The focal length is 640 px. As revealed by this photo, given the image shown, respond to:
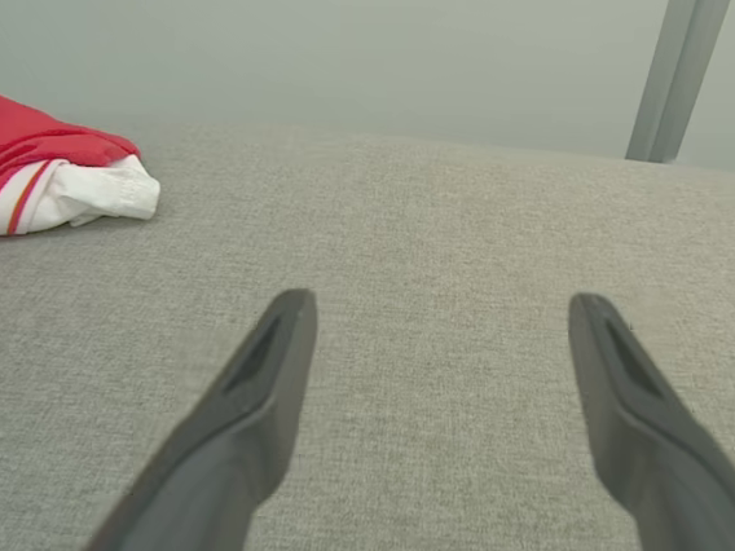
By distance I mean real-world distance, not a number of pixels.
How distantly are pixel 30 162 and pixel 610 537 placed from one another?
0.313 m

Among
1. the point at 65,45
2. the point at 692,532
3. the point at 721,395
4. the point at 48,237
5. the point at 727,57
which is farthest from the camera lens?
the point at 65,45

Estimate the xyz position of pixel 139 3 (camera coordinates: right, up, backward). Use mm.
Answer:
(-258, 311, -738)

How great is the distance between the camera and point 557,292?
0.973ft

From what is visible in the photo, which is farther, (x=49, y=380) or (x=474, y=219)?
(x=474, y=219)

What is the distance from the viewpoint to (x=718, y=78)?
0.723 m

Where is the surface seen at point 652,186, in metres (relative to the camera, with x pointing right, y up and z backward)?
(0.195, 0.061, -0.416)

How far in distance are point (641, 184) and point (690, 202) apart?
3.5 centimetres

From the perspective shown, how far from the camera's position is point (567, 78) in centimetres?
73.3

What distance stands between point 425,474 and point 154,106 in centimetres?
71.2

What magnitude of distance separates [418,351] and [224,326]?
0.082m

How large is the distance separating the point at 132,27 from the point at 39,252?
532 mm

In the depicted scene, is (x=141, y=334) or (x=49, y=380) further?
(x=141, y=334)

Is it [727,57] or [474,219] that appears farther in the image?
[727,57]

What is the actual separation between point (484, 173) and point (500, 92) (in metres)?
0.382

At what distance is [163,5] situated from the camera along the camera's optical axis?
73.7 cm

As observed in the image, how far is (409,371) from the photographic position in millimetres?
253

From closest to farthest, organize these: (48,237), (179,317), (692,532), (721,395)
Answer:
(692,532) < (721,395) < (179,317) < (48,237)

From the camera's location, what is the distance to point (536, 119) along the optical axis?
764mm

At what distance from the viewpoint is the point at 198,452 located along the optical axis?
2.92 inches

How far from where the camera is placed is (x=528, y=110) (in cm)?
75.9

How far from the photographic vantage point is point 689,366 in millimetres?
257

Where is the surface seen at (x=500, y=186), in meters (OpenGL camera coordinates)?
(0.084, 0.056, -0.392)
